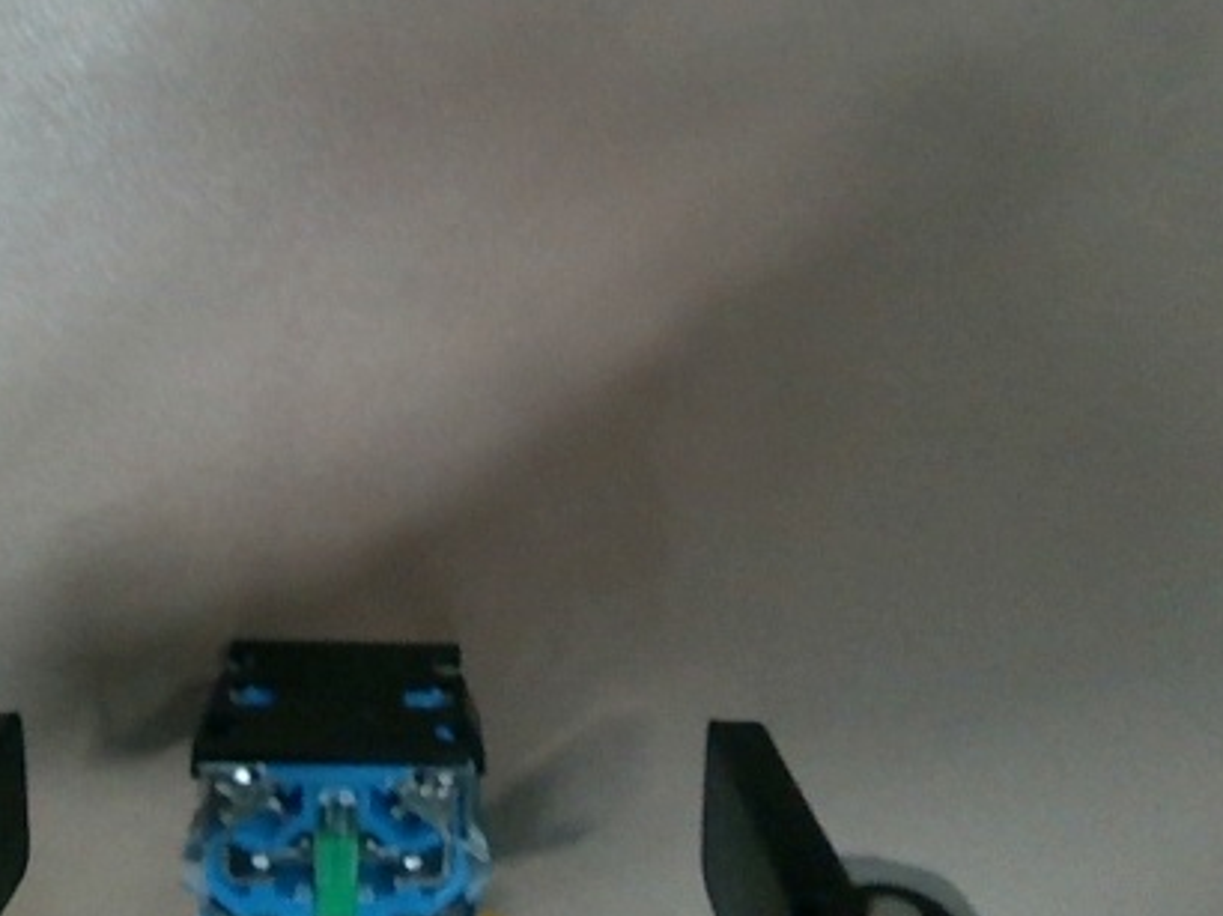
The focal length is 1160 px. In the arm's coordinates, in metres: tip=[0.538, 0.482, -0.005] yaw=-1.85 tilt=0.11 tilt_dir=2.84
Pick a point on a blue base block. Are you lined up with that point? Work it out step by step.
Blue base block: pixel (341, 839)
Where the gripper would land: (376, 744)
Error right in the picture ≈ -0.003 m
Error up in the picture ≈ 0.003 m
Picture right, in the arm's axes = (cos(yaw), sin(yaw)) = (cos(-1.85), sin(-1.85)) = (-0.276, -0.961)
Picture up, in the arm's axes = (-sin(yaw), cos(yaw)) = (0.961, -0.276)
Move = error right × picture right + error up × picture up = -0.003 × (-0.276, -0.961) + 0.003 × (0.961, -0.276) = (0.004, 0.002) m
Goal = tip + move = (0.538, 0.482) + (0.004, 0.002) = (0.542, 0.484) m
Length of the move = √(0.004² + 0.002²) = 0.004 m
Lined up (within 0.02 m)? 0.004 < 0.02, so yes
